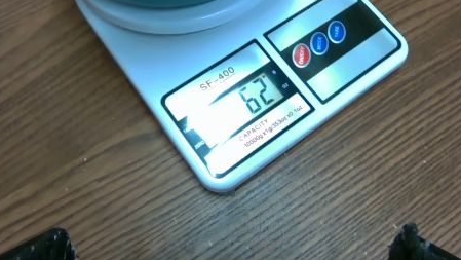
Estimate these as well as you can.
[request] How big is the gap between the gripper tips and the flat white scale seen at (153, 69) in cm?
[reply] 12.8 cm
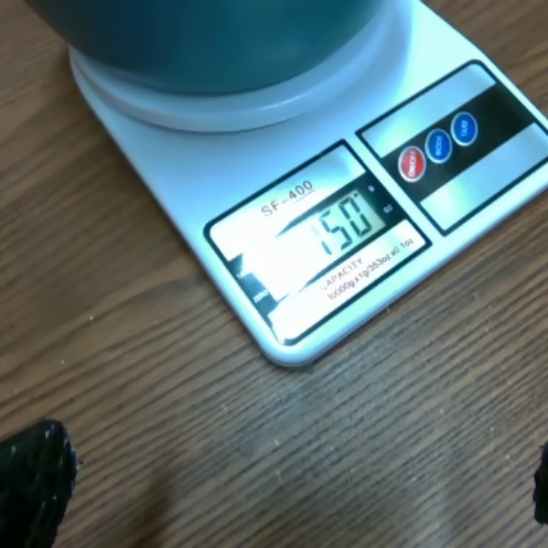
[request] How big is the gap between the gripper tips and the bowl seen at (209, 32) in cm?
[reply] 12.1 cm
